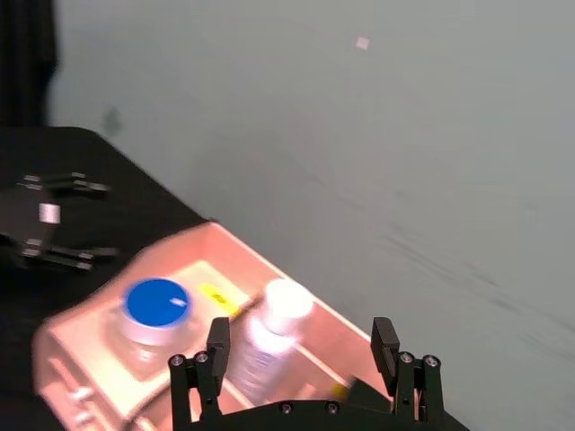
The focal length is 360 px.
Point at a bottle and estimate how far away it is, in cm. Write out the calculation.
Position in the image: (264, 347)
Edges: (244, 326), (292, 352)
Size in pixels = sqrt((292 - 244)**2 + (352 - 326)**2) = 55 px
Actual size ~ 4.1 cm
Distance = focal length * actual size / size in pixels = 360 * 4.1 / 55 = 26.8 cm
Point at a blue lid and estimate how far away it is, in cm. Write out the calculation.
Position in the image: (156, 303)
Edges: (124, 302), (190, 302)
Size in pixels = 190 - 124 = 66 px
Actual size ~ 4.9 cm
Distance = focal length * actual size / size in pixels = 360 * 4.9 / 66 = 26.7 cm
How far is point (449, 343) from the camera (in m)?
0.46
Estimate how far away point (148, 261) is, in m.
0.35
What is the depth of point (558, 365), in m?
0.39
